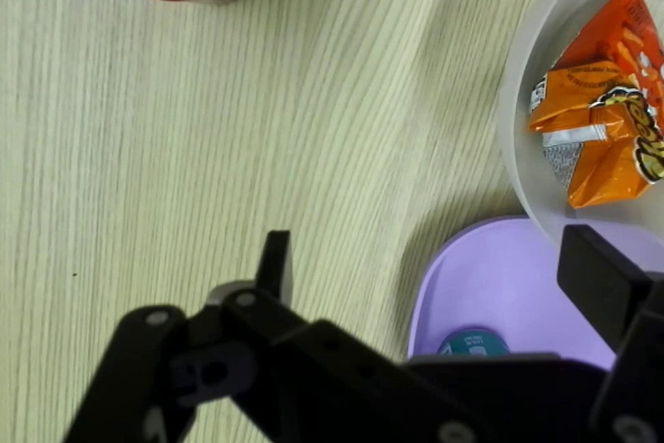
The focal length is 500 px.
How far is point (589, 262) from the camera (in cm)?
14.0
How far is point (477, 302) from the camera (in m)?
0.366
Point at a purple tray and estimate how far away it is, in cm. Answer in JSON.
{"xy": [490, 290], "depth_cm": 36.3}
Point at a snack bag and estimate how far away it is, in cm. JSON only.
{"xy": [609, 117], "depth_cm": 27.4}
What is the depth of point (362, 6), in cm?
30.0
